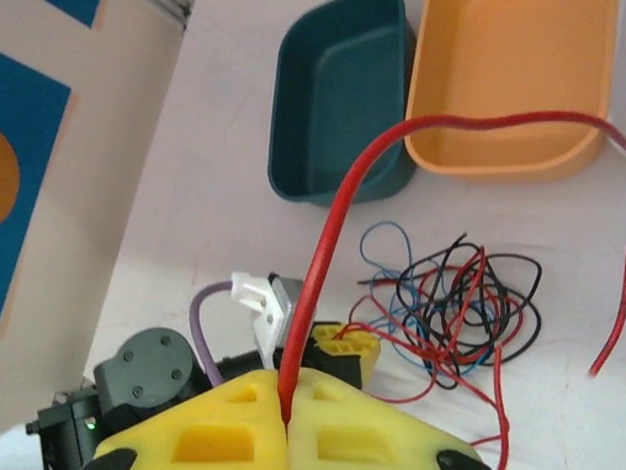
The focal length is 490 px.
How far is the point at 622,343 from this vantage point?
38.7 cm

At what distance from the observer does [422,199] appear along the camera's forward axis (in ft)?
1.668

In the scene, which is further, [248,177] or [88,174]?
[88,174]

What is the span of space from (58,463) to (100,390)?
8.3cm

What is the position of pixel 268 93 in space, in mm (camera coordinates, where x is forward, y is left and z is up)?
(679, 64, 201)

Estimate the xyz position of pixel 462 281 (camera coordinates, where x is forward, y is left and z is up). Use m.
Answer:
(0.458, -0.137, -0.043)

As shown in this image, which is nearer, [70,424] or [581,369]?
[70,424]

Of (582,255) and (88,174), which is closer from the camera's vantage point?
(582,255)

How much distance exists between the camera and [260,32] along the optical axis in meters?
0.721

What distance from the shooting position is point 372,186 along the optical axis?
18.62 inches

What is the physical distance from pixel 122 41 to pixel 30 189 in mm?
308

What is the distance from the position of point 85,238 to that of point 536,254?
0.687 m

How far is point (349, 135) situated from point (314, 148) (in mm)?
49

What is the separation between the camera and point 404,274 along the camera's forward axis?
495 millimetres

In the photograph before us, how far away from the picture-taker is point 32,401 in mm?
754

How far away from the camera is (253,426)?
0.232ft

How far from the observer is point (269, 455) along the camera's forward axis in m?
0.063

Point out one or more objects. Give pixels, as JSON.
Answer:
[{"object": "single red cable", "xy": [481, 122]}]
